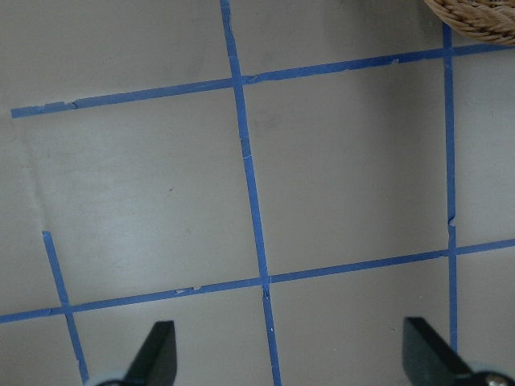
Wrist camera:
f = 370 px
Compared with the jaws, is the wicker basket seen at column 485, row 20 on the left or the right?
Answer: Should be right.
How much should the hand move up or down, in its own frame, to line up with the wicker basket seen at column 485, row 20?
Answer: Shift 19.9 centimetres up.
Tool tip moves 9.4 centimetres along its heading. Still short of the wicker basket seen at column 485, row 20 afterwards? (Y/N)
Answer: Y
